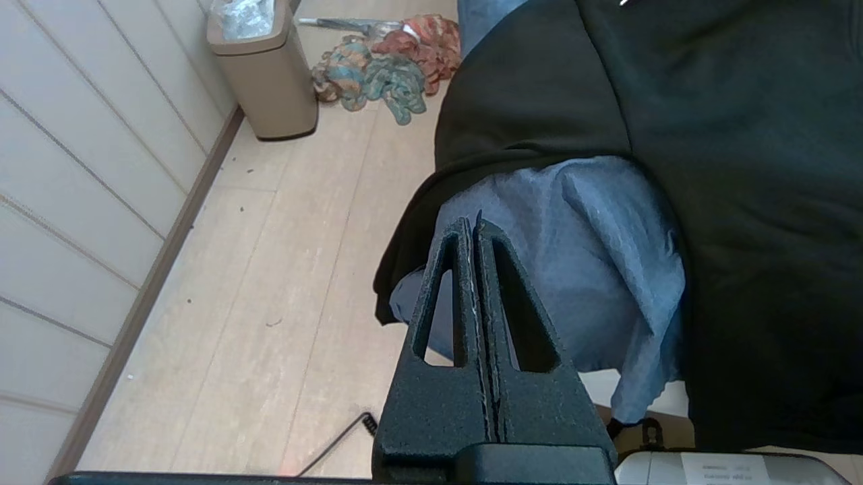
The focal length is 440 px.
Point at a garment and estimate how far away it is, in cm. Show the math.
Position in the image: (576, 211)
Opposite edges: (510, 174), (677, 345)
Size in pixels = √((677 - 510)² + (345 - 174)²) = 239 px
Actual size ≈ 19.7 cm
Distance = focal length · actual size / size in pixels = 440 · 19.7 / 239 = 36.3 cm
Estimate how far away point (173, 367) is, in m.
0.895
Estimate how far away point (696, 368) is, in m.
0.360
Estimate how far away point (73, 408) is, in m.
0.822
